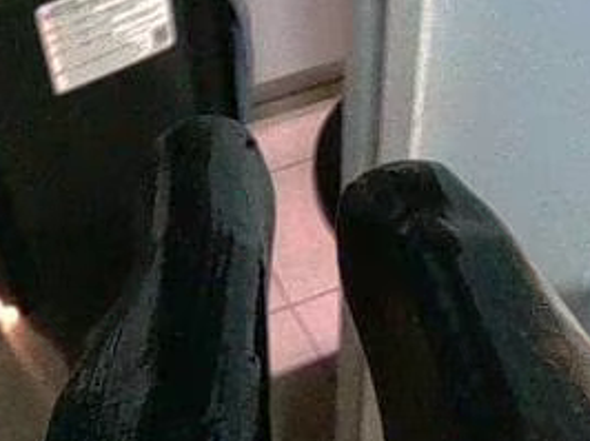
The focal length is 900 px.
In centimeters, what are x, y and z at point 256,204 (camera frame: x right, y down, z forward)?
(-0.4, -0.2, 8.8)

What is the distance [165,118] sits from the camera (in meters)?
0.416

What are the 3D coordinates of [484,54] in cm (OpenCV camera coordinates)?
(7.7, -6.8, 36.7)

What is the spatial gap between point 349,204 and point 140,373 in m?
0.037

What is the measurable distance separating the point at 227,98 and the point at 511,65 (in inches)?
5.53

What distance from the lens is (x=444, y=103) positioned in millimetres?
414

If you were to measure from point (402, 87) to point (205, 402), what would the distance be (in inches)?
14.23

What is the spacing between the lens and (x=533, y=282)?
7.6cm

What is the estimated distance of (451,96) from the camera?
0.406 meters

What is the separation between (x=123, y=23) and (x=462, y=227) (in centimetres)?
31.7

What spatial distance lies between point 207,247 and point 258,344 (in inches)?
0.40

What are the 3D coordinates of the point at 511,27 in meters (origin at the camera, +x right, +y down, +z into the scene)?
(0.082, -0.074, 0.343)

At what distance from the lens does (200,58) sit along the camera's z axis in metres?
0.407

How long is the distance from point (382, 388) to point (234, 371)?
21 millimetres

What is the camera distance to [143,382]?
0.064 m

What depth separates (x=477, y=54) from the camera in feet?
1.222

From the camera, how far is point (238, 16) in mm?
405

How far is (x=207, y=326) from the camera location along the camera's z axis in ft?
0.221
